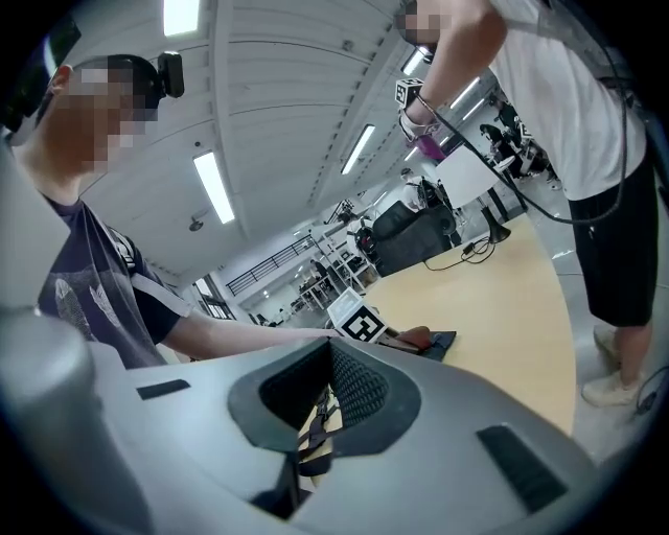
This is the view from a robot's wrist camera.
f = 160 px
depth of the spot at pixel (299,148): 2.17 m.
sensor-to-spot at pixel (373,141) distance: 3.11 m.
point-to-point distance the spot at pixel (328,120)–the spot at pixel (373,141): 1.68 m.
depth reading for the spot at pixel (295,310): 3.78 m.
